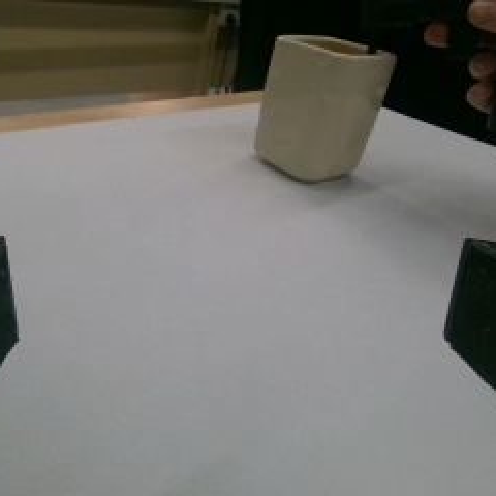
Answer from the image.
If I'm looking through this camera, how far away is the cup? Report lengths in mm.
Roughly 355mm

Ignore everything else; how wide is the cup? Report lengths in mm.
Roughly 98mm

